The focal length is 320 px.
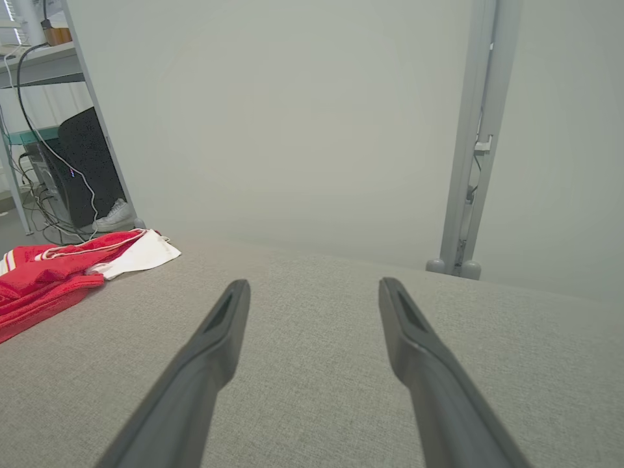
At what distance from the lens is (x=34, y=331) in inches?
14.27

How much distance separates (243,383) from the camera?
0.887 ft

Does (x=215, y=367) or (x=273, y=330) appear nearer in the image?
(x=215, y=367)

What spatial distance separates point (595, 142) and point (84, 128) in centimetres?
176.5

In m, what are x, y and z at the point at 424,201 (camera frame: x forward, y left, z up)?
(0.681, -0.234, 0.068)

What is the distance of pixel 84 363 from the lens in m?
0.308

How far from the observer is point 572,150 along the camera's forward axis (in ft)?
1.792

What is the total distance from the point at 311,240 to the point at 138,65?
0.632 meters

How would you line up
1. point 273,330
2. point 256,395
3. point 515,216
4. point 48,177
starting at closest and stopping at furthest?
point 256,395 < point 273,330 < point 515,216 < point 48,177

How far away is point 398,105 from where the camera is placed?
63.2cm

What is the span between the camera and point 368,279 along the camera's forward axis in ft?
1.393

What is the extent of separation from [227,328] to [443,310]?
32.6 cm

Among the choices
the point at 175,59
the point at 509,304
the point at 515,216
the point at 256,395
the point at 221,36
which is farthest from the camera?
the point at 175,59

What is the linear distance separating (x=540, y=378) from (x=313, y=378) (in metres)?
0.193

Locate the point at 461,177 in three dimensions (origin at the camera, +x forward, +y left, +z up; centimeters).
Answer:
(63.8, -29.1, 11.1)

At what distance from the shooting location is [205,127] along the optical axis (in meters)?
0.836

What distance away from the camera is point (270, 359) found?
0.960 ft

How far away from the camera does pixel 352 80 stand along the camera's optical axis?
0.649 meters

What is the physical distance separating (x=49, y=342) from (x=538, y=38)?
798 millimetres

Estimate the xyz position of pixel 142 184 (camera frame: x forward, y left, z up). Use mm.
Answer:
(1026, 541, 157)

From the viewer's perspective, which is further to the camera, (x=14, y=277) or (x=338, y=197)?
(x=338, y=197)

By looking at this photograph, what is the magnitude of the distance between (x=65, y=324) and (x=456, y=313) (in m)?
0.457

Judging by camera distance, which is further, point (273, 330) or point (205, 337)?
point (273, 330)
